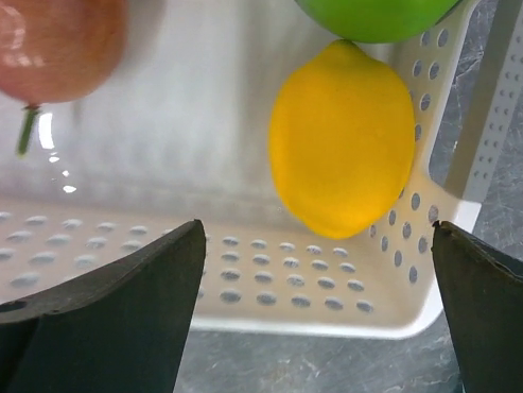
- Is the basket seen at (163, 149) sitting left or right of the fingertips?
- left
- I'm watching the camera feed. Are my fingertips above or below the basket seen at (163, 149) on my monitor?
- below
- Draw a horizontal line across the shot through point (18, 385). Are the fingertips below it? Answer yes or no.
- no
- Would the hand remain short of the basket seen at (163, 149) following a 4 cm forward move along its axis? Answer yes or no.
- yes
